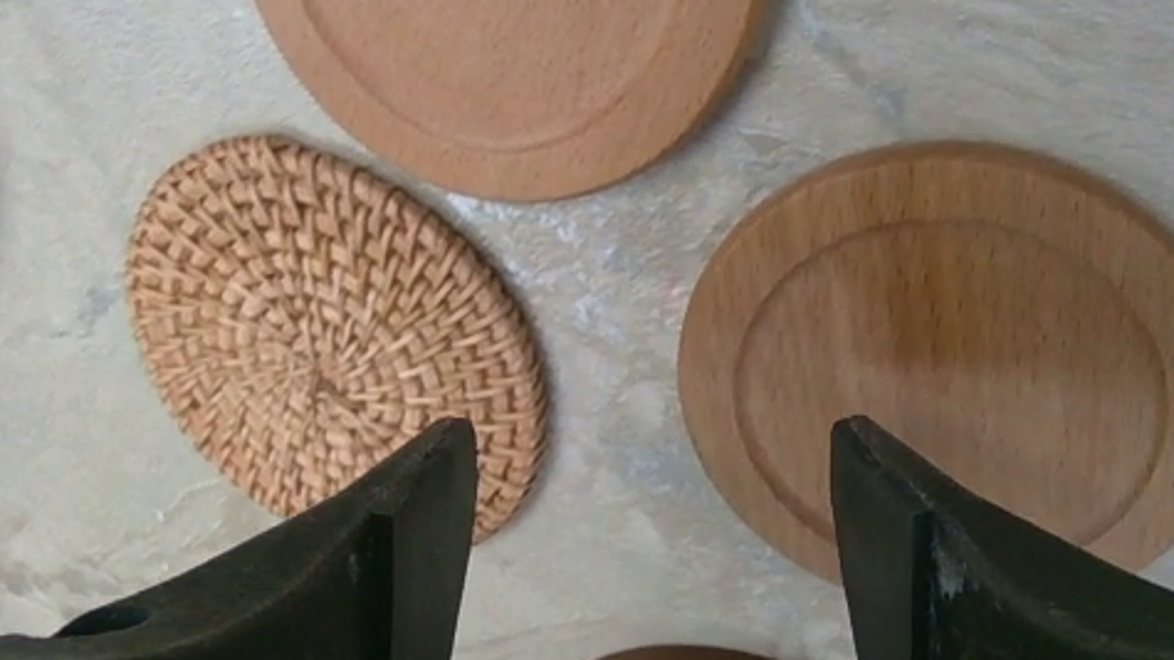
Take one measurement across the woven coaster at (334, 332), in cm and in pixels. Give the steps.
True size ≈ 9.8 cm
Edges: (138, 217), (532, 480)
Size in the image = sqrt((532 - 138)^2 + (480 - 217)^2) = 474 px
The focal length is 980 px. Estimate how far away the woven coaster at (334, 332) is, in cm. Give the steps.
Distance from the camera = focal length * true size / size in the image = 980 * 9.8 / 474 = 20.3 cm
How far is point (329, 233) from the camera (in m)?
0.186
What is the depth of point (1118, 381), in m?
0.151
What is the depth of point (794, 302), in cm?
16.1
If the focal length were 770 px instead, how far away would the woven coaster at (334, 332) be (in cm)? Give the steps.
Distance from the camera = focal length * true size / size in the image = 770 * 9.8 / 474 = 15.9 cm
